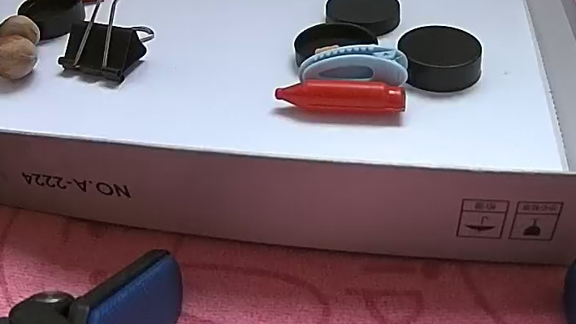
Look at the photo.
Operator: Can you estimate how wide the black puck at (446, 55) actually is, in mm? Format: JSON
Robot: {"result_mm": 28}
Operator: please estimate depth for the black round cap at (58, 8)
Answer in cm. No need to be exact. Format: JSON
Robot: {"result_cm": 26}
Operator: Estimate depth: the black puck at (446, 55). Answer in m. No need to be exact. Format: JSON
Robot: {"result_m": 0.23}
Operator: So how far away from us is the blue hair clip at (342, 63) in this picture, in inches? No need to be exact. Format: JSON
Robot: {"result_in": 9}
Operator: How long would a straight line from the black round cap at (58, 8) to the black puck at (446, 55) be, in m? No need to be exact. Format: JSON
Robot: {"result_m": 0.18}
